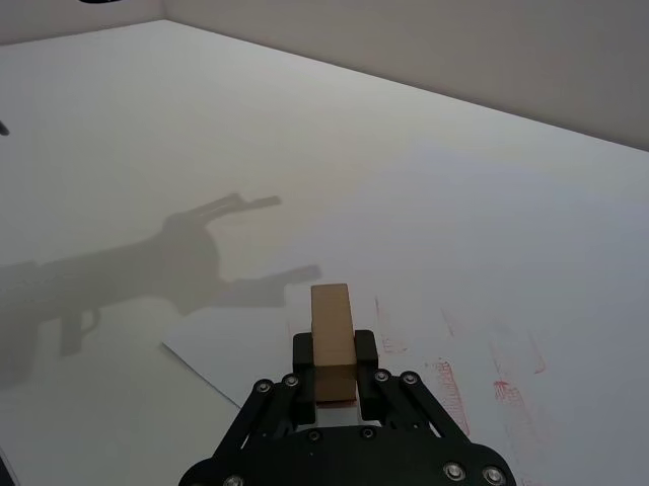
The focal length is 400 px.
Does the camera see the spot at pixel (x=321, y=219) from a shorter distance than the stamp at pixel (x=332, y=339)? No
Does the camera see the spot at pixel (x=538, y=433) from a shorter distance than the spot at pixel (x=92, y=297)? Yes
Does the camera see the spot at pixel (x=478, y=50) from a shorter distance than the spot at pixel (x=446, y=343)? No
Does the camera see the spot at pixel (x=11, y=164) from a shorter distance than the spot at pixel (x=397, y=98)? Yes
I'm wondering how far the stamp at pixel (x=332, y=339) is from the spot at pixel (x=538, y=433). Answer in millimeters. 99
